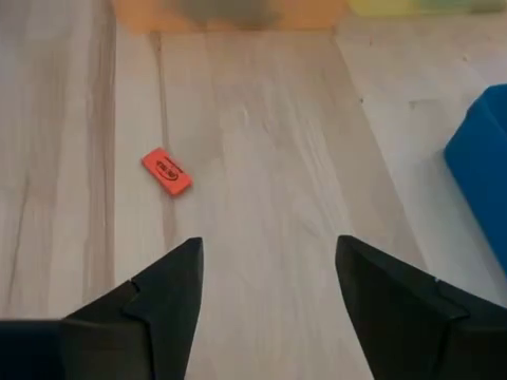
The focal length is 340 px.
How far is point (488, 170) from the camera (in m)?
0.257
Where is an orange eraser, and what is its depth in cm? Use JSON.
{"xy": [163, 167], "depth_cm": 28.3}
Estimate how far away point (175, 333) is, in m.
0.075
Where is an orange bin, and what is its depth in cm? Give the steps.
Position in the image: (146, 15)
Endpoints: (117, 16), (339, 16)
Size in pixels = 339 - 117 = 222 px
Actual size ≈ 23.7 cm
Distance from the camera = focal length × actual size / size in pixels = 340 × 23.7 / 222 = 36.3 cm
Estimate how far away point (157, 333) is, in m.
0.063
